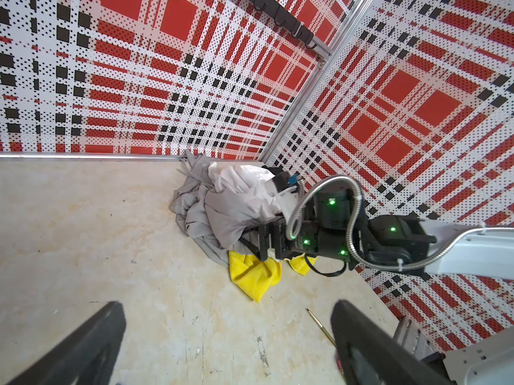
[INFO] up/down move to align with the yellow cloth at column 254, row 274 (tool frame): 285 millimetres down
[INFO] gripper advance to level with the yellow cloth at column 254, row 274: 289 millimetres
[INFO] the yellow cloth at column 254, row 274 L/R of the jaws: right
